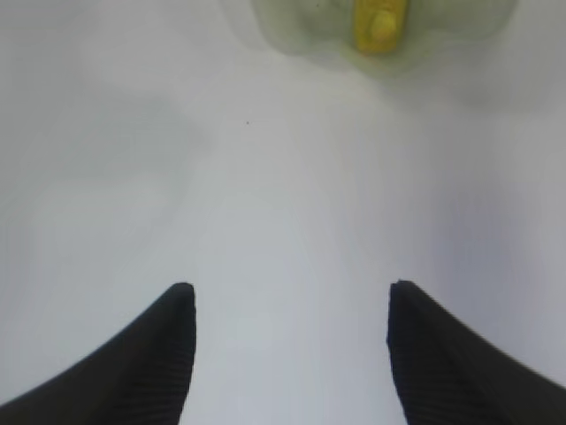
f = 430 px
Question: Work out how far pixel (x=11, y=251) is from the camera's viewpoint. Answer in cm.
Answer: approx. 36.1 centimetres

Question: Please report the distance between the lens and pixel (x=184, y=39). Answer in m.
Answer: approx. 0.350 metres

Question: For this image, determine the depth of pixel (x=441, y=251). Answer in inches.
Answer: approx. 12.7 inches

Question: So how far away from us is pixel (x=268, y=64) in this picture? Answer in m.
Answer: approx. 0.342 metres

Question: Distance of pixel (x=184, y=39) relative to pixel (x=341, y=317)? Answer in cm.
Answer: approx. 25.1 centimetres

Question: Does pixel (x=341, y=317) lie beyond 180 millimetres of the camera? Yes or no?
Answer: yes

